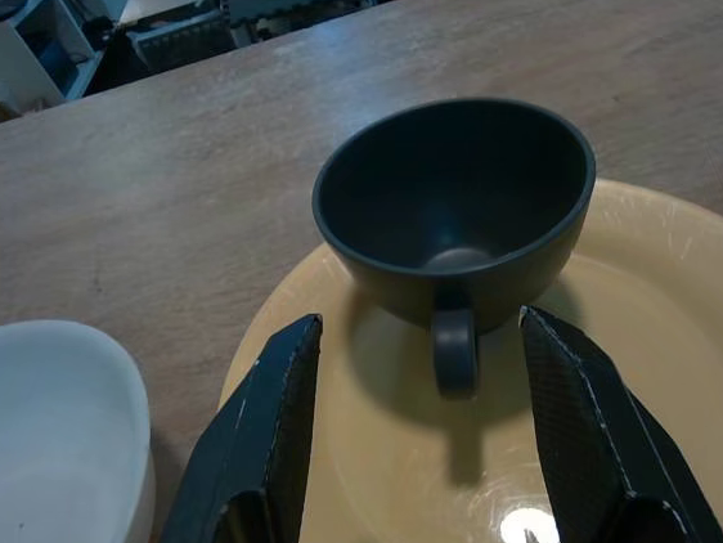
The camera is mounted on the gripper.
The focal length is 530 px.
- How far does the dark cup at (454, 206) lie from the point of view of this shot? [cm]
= 24.3
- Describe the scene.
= A dark cup with a handle sits on a yellowish plate on a wood-look table, between two dark gripper fingers. Part of a white bowl-like dish is at the lower left, and some dim clutter is visible beyond the table's edge.
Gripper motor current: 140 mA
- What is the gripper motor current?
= 140 mA.
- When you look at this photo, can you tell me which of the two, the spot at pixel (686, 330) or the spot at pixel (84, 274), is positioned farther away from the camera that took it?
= spot at pixel (84, 274)
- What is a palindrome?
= A palindrome is a word or phrase that reads the same forwards and backwards.
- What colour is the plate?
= The plate is a yellowish tan.
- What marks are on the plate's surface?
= The plate has fine, light scratch marks on its surface.
